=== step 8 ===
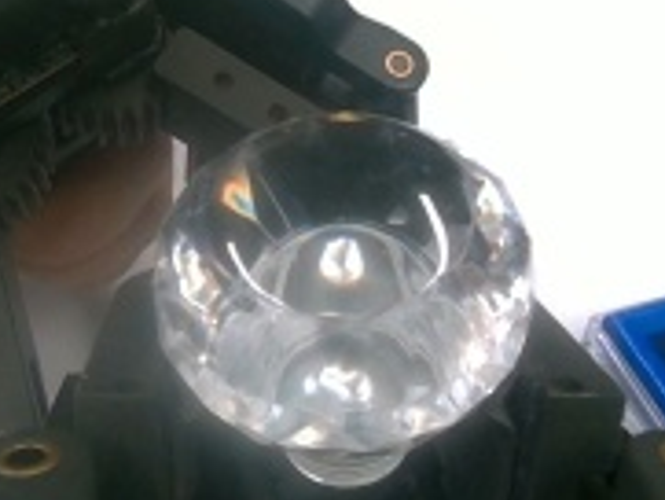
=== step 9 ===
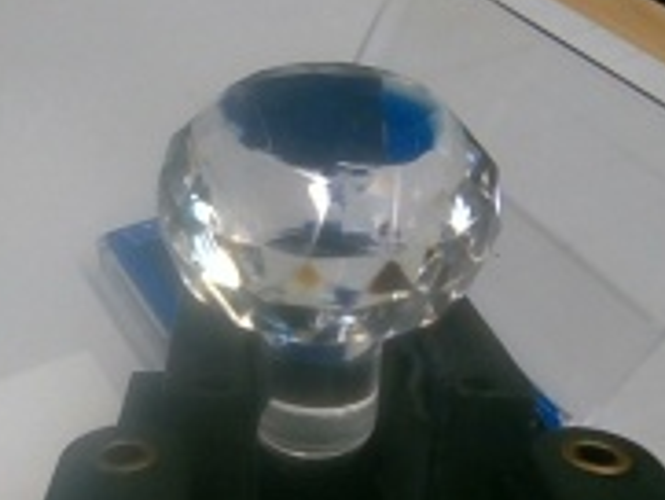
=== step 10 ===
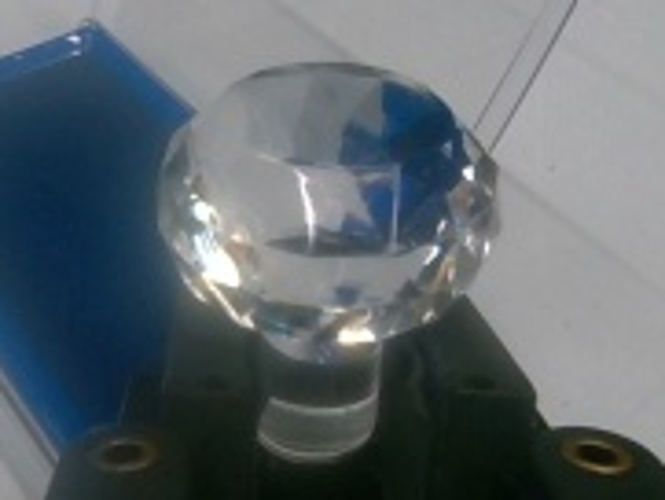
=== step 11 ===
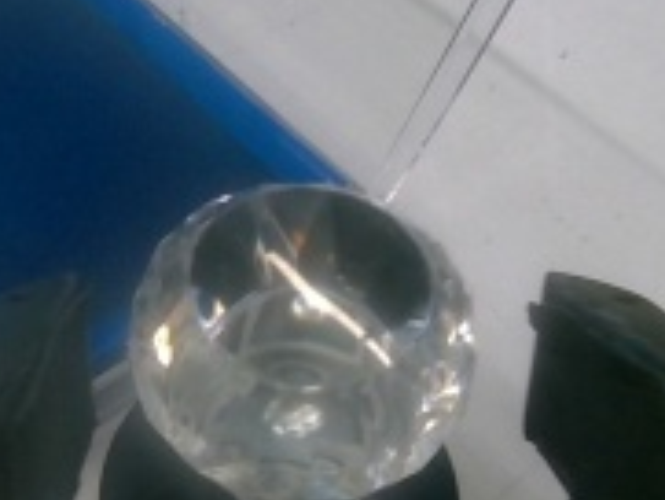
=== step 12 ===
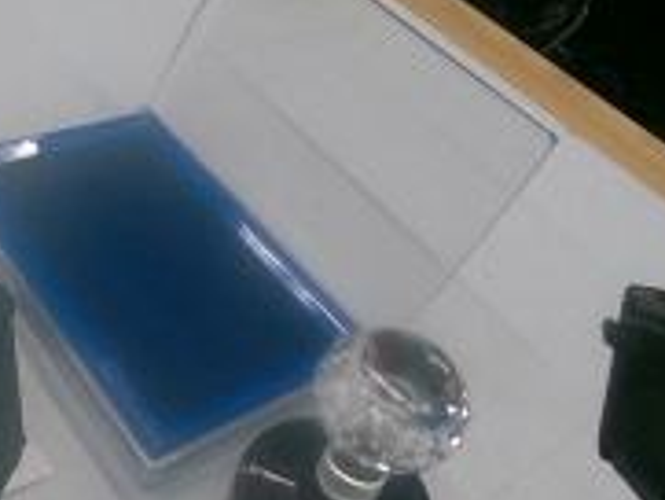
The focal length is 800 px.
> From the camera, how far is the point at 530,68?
Its depth is about 53.7cm.
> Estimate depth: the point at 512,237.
That's 35.5cm.
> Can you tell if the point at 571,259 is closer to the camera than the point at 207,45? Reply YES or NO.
NO
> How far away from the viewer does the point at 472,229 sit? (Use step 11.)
The point at 472,229 sits about 17.9cm away.
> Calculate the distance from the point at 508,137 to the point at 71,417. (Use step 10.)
approx 16.7cm
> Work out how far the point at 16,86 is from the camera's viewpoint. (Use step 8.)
The depth is 11.5cm.
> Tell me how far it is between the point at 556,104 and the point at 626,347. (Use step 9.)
Straight line: 8.9cm.
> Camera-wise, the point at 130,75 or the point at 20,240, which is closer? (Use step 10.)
That would be the point at 20,240.
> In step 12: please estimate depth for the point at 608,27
186.3cm, roughly.
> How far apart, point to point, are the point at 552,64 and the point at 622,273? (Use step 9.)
6.3cm
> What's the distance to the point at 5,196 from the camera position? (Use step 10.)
20.0cm, roughly.
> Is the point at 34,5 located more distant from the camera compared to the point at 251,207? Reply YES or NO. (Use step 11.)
YES
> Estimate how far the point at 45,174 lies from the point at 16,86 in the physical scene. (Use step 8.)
My estimate is 2.0cm.
